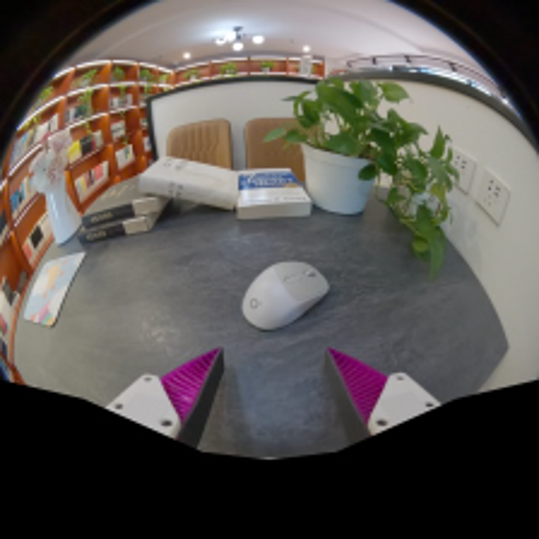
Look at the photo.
Find the true width of the white mouse. Answer in cm. No need to be exact. Write numbers in words. Answer: six centimetres
what is distance between the white mouse at (282,289) and the book at (265,193)
Answer in cm. No need to be exact. Write numbers in words. Answer: twenty-five centimetres
Need the white mouse's length. Answer in cm. No need to be exact. Write numbers in words. Answer: ten centimetres
